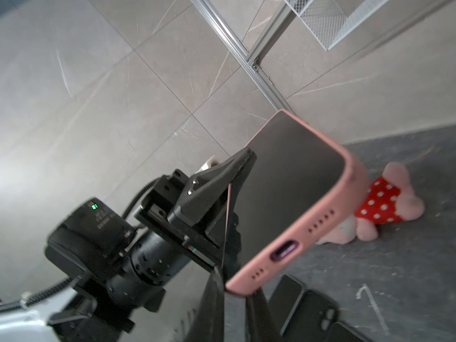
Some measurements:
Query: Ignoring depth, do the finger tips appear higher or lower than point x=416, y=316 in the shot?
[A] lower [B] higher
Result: [B] higher
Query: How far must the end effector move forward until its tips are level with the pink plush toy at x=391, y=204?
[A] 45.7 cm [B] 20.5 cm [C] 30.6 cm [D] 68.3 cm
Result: [B] 20.5 cm
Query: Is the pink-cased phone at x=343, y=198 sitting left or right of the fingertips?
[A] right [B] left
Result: [A] right
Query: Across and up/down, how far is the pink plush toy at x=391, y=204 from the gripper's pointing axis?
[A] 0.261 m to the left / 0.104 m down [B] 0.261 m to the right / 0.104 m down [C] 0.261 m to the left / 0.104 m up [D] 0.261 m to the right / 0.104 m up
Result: [B] 0.261 m to the right / 0.104 m down
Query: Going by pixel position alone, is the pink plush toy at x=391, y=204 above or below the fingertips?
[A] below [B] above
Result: [B] above
